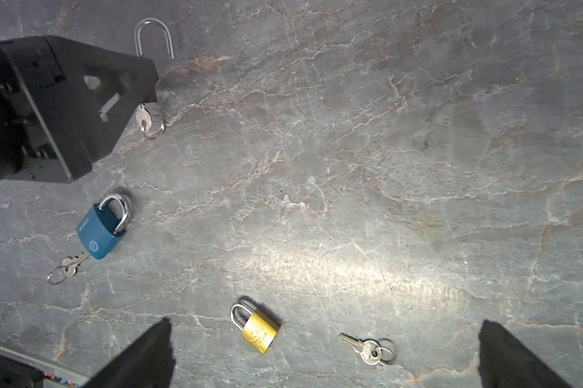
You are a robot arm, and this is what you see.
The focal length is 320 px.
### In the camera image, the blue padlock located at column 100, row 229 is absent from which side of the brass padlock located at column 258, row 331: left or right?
right

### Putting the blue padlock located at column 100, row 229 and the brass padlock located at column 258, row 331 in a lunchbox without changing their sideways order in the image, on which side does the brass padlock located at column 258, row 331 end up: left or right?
right

